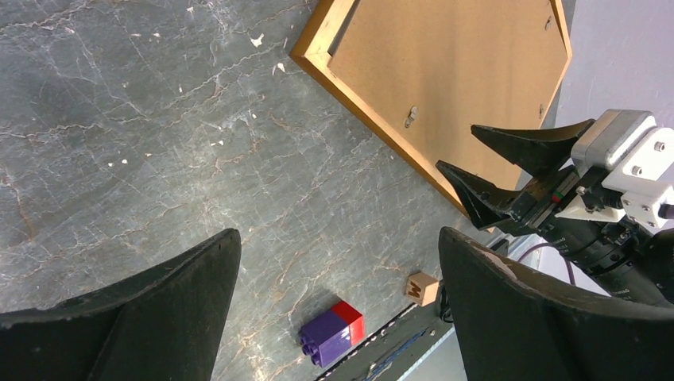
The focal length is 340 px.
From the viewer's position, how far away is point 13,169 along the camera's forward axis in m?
0.174

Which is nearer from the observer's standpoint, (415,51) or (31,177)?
(31,177)

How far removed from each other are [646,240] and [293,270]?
280 mm

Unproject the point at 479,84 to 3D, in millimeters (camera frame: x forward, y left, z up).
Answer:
(407, -163, 128)

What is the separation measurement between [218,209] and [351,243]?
0.505 ft

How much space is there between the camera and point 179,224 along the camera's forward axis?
23.7 centimetres

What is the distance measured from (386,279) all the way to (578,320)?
370mm

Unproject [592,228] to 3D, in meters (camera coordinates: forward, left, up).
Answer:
(0.259, -0.191, -0.028)

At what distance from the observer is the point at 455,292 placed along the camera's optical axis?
0.408ft

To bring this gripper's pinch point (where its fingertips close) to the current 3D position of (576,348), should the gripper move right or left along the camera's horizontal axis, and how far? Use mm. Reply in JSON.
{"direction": "right", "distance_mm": 44}

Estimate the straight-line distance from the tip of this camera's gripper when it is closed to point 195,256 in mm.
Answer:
61

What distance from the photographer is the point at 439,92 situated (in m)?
0.361

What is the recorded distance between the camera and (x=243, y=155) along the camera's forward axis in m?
0.255

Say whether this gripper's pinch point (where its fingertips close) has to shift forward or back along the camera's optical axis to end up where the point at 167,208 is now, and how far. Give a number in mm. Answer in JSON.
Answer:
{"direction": "forward", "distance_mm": 80}

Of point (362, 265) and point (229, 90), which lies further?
point (362, 265)

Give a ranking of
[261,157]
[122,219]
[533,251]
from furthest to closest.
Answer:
[533,251]
[261,157]
[122,219]

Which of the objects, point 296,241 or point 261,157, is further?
point 296,241

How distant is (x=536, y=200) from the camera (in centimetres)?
25.2

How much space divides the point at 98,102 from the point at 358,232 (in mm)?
250

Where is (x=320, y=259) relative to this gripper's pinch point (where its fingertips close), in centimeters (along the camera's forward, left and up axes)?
(18.9, 2.0, -4.8)

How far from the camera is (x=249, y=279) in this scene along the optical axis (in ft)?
0.948

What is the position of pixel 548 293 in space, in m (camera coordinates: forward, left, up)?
(0.077, -0.046, -0.023)

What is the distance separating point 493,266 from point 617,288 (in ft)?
0.798

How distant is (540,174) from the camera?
12.43 inches

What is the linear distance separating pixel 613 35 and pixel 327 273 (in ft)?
2.072

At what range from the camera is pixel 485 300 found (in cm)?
10.0

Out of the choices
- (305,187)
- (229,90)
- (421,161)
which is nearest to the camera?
(229,90)
